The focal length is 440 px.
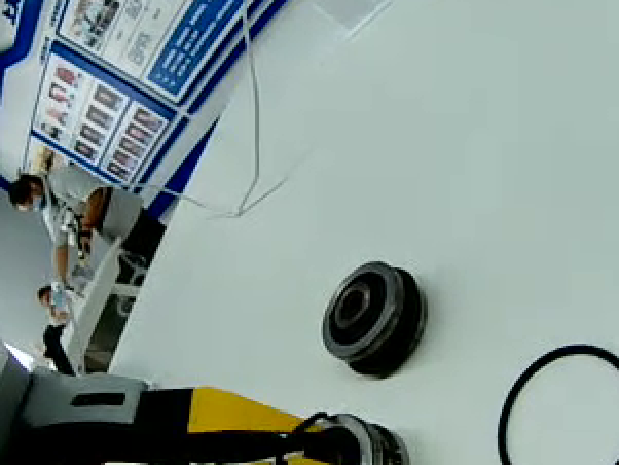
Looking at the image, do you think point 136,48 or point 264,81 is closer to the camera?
point 264,81

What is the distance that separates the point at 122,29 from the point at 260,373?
2721 mm

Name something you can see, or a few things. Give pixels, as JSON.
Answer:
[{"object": "thin black rubber ring", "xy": [506, 418]}]

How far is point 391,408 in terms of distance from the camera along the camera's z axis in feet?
0.491

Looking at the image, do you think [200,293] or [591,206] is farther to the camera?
[200,293]

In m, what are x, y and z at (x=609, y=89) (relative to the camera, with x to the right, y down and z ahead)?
(0.117, -0.057, 0.134)

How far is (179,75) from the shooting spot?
258.0 centimetres

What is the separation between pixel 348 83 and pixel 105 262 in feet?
6.466

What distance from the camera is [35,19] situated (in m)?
2.281

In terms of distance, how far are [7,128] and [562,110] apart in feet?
13.846

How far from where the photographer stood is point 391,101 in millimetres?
290

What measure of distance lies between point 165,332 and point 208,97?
8.226ft

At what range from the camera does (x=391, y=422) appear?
14.5cm

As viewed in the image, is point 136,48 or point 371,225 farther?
point 136,48

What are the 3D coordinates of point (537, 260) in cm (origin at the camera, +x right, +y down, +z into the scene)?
(7.7, 0.8, 13.2)

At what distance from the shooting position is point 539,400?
10.5cm

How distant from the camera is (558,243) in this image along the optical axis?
5.01 inches

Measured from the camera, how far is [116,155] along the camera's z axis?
10.639ft
